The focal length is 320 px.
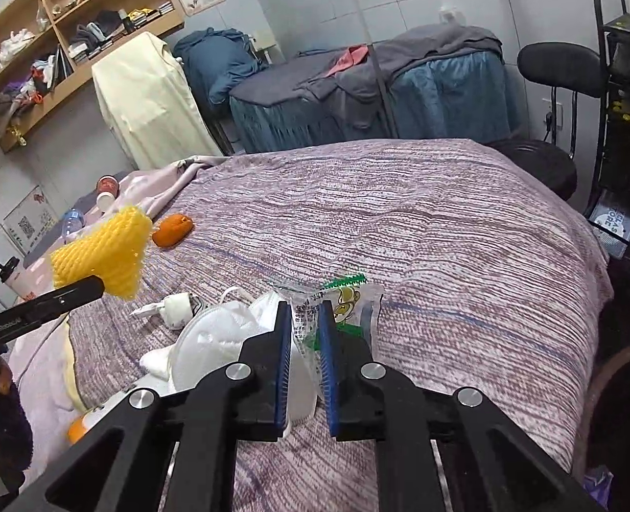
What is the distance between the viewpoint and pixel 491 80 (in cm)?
70.5

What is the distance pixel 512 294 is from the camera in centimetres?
16.5

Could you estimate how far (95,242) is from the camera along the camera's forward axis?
0.632 feet

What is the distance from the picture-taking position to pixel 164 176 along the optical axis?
693 millimetres

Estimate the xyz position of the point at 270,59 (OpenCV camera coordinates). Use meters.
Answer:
(-0.393, -1.765, 2.413)

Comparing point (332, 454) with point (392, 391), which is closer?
point (392, 391)

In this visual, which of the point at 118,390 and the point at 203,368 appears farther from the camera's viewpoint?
the point at 118,390

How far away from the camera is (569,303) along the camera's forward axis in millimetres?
148

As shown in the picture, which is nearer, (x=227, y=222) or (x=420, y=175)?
(x=420, y=175)

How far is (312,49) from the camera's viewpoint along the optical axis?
1971 mm

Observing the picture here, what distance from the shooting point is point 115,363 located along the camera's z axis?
10.71 inches

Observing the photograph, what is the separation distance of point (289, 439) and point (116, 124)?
1.60 metres

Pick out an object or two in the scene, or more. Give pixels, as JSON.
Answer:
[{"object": "clear snack packet", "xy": [345, 307]}]

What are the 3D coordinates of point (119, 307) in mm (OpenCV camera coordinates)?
(-274, 78, 379)

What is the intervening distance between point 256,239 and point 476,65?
792mm

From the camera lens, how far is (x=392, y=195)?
11.01 inches

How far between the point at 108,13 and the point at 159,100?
85.8cm

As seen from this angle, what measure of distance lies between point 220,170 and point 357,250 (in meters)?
0.47
